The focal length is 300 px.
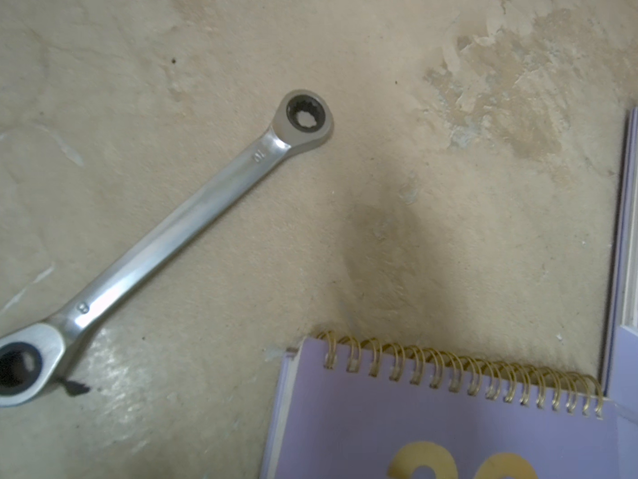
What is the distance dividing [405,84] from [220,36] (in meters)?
0.085

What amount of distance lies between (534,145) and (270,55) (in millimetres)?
142

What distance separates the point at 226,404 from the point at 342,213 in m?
0.078

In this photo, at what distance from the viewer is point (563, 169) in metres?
0.155

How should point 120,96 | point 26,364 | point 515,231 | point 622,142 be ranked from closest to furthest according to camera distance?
point 26,364 < point 120,96 < point 515,231 < point 622,142

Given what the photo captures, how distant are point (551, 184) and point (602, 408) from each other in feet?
0.340

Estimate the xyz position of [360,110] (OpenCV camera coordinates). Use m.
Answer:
(0.020, -0.055, 0.137)

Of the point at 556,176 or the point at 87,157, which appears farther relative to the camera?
the point at 556,176

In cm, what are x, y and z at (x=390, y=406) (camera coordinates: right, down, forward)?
(2.8, 5.9, 11.1)

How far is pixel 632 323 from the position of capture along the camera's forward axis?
0.130 metres

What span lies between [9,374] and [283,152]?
0.104m

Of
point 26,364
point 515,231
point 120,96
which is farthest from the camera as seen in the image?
point 515,231

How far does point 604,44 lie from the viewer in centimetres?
18.2

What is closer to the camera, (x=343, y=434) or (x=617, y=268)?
(x=343, y=434)

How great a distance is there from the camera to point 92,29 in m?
0.120

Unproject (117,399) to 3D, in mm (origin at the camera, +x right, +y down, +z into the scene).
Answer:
(-63, 47, 101)

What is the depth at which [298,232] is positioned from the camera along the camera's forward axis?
0.121 metres

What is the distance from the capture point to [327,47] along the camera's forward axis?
0.456ft

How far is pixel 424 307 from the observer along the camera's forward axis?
0.415 feet

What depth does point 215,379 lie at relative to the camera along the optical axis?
0.351ft

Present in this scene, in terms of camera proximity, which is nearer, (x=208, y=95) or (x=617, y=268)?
(x=208, y=95)

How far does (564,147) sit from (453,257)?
99 mm

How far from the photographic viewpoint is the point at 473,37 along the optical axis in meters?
0.159
